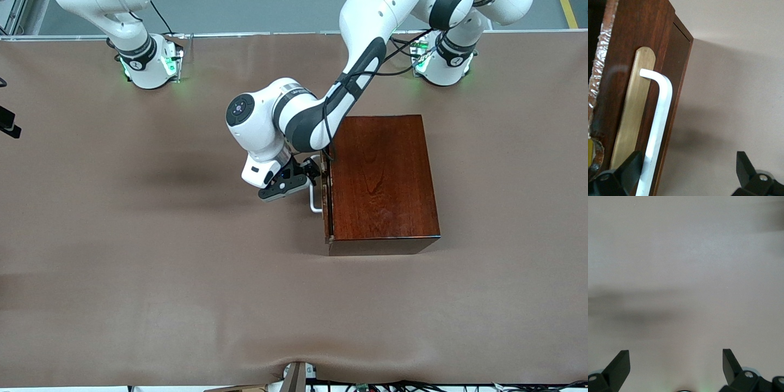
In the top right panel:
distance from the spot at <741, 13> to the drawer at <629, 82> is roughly 23 centimetres
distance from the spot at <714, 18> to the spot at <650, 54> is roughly 18 centimetres
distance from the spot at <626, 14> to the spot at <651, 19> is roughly 3 centimetres
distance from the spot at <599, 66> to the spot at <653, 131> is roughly 7 centimetres
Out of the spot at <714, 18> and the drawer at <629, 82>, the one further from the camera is the spot at <714, 18>.
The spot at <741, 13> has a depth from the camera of 27 centimetres.
